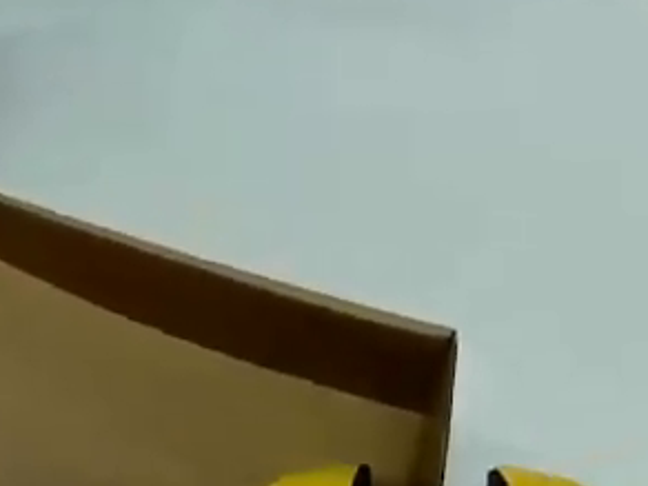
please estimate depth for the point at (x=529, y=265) Maybe 23.5 centimeters.
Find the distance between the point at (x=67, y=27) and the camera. 45.8 centimeters, roughly.
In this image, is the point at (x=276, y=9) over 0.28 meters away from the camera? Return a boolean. True
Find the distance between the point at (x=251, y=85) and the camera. Somewhere near 34.1 centimeters.
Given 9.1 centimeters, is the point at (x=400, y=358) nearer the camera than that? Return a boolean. False
